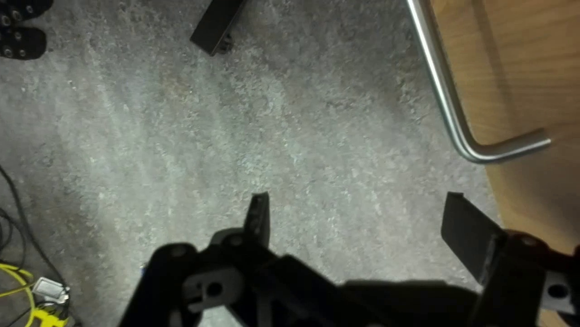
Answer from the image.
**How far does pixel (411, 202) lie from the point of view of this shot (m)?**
Close to 0.888 meters.

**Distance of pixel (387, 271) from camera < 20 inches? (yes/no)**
no

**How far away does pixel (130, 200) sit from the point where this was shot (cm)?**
Estimated at 101.5 centimeters.

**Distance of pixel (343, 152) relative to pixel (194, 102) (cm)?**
Roughly 43.6 centimeters.

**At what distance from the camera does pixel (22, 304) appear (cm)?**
Depth: 114.1 centimeters.

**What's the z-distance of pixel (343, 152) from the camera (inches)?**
35.0 inches.

